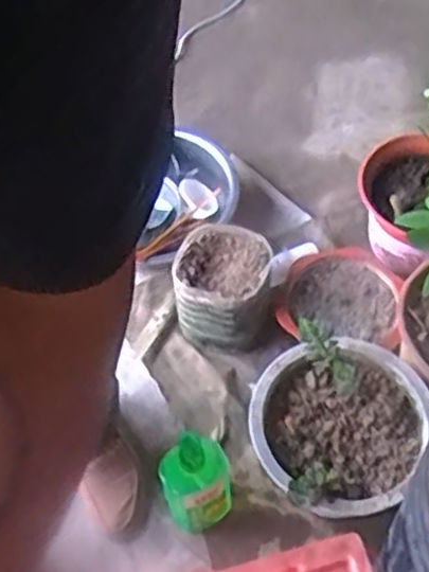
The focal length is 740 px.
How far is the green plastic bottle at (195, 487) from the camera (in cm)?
107.8
